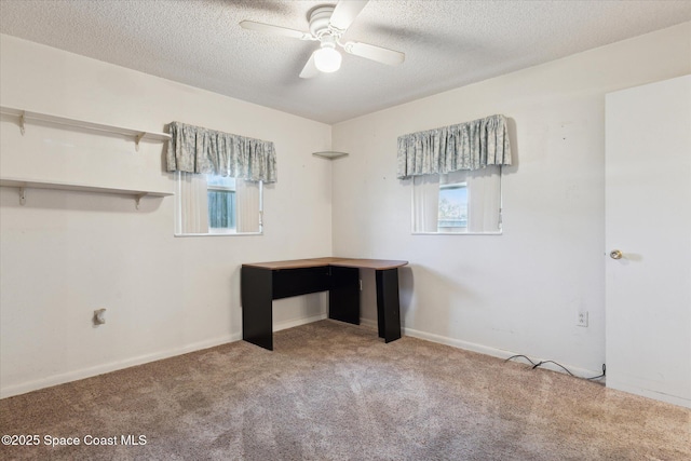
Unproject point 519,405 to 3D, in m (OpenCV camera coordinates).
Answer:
(1.07, 1.08, 2.20)

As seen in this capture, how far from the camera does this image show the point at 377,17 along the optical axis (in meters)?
2.18

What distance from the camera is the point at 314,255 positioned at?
14.1ft

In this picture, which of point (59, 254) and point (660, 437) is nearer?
point (660, 437)

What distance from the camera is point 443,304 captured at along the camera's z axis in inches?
135

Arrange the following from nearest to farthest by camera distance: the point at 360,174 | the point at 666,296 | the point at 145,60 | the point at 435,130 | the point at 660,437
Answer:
the point at 660,437
the point at 666,296
the point at 145,60
the point at 435,130
the point at 360,174

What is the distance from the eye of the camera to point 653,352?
2273 millimetres

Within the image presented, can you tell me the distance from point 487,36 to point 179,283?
310cm

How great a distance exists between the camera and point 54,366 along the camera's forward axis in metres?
2.54

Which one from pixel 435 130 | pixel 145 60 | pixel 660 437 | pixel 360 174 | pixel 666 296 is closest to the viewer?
pixel 660 437

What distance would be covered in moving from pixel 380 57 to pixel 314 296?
285cm

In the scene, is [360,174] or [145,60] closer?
[145,60]

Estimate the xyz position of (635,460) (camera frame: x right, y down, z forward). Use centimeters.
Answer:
(136, 108, 168)

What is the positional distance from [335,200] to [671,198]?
3107 millimetres

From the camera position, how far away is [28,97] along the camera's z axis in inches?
96.8

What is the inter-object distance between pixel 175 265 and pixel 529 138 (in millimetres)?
3177

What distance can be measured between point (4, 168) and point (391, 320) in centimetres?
317

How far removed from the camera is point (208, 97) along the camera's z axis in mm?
3363

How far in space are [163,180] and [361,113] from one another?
2.18m

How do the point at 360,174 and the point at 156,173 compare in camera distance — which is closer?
the point at 156,173

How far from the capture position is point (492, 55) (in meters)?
2.67

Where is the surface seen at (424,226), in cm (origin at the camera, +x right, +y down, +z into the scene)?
(80, -4, 360)

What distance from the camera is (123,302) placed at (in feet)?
9.37
